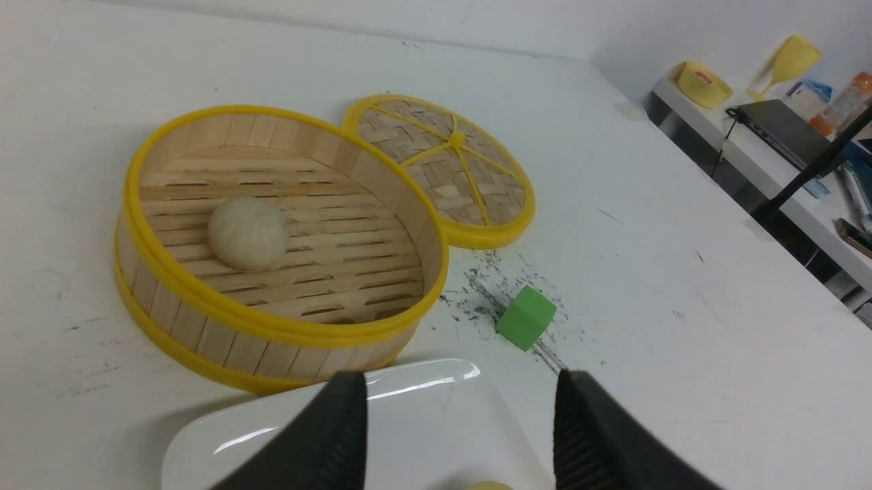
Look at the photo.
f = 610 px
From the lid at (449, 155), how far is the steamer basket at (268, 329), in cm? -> ~32.0 cm
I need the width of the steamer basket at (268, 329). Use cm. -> I'd put it at 20.1 cm.
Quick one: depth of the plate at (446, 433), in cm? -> It's roughly 42.0 cm from the lens.
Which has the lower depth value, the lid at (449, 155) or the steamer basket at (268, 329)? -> I'd say the steamer basket.
